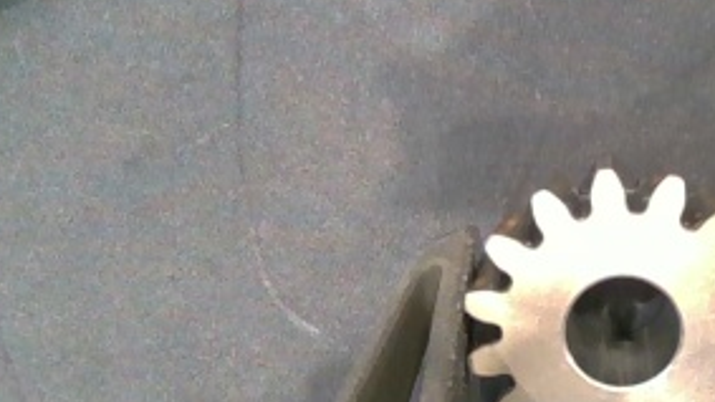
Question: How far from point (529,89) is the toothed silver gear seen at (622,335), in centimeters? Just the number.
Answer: 3.9

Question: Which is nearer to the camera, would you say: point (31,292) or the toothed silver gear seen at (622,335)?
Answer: toothed silver gear seen at (622,335)

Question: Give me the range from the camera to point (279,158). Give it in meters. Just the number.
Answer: 0.137

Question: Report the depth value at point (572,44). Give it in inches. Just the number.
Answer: 4.8

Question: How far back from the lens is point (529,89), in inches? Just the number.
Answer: 4.9

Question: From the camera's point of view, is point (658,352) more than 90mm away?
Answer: yes

